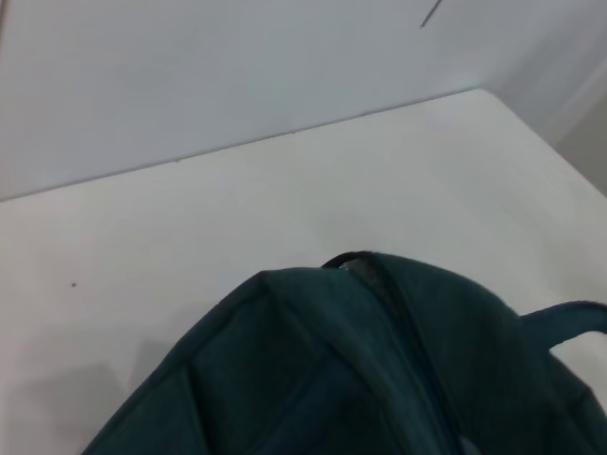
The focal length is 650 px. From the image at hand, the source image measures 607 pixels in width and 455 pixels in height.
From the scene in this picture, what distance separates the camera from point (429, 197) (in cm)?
61.5

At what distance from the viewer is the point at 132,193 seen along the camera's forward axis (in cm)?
44.0

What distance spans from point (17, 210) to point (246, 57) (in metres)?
0.174

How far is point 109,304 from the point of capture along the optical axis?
0.375 m

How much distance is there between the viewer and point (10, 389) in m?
0.317

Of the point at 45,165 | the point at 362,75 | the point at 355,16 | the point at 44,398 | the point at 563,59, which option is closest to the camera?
the point at 44,398

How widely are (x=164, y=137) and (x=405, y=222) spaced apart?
228mm

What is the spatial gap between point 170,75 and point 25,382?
193 mm

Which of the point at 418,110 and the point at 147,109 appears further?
the point at 418,110

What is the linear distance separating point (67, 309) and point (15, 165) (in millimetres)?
88

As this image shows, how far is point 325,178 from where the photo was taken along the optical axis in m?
0.557

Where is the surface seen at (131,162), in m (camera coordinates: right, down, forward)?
(-0.117, -0.044, 0.445)

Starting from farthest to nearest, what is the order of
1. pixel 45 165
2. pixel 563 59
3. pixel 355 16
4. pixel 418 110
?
pixel 563 59 > pixel 418 110 > pixel 355 16 > pixel 45 165

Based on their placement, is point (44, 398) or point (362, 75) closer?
point (44, 398)

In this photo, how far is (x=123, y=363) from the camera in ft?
1.165

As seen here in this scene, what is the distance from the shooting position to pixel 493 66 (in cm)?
79.1

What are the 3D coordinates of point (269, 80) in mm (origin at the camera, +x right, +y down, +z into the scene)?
(-25, -108, 477)

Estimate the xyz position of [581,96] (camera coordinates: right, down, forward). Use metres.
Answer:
(0.523, -0.248, 1.263)

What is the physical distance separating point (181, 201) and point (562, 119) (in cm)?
106.7

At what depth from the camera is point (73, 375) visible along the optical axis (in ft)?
1.107

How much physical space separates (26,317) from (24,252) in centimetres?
4.4

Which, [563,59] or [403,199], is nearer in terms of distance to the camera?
[403,199]

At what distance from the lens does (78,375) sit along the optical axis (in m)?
0.338
